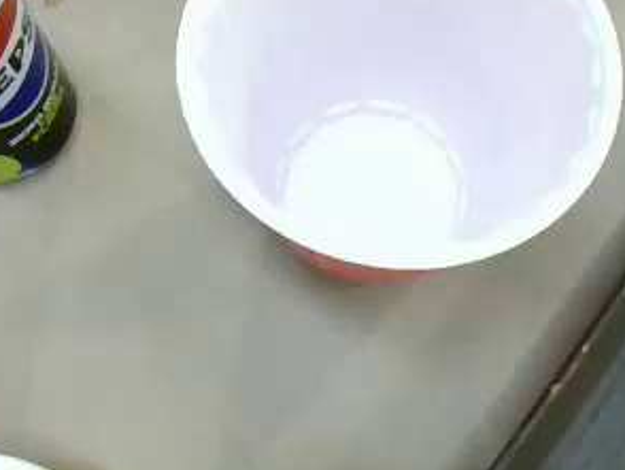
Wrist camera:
Is distance camera to pixel (111,328) smaller than 50 centimeters? (yes/no)
yes
distance camera pixel (398,177)
I need it in cm.
25.6 centimeters
Work out how far pixel (524,96) is from the camera's viewpoint. I need it in cm.
19.7 centimeters
Would you say pixel (207,396) lies more than 49 centimeters from where the camera is? (yes/no)
no
Is pixel (411,420) farther from the camera than pixel (226,98), or is it the other way around?
pixel (411,420)
Depth estimate for pixel (575,432), please. I need it in cm.
23.6 centimeters
Estimate how far pixel (226,98) lies from pixel (575,432) in the physical scene. I need it in cm.
15.4 centimeters
